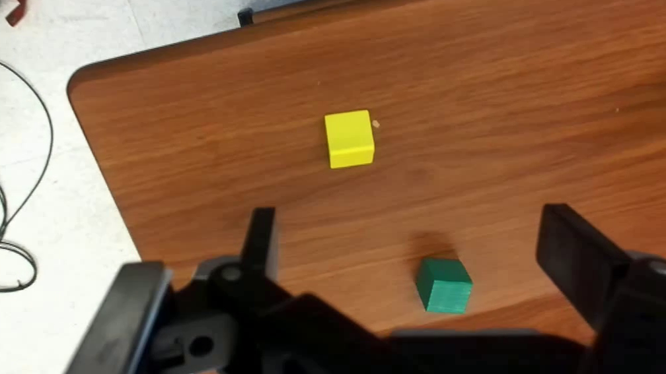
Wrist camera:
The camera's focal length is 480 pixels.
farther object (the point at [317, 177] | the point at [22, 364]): the point at [22, 364]
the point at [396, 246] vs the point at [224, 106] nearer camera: the point at [224, 106]
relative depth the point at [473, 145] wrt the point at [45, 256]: -98.0 cm
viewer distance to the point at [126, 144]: 34.0 cm
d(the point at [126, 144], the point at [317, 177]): 13.7 cm
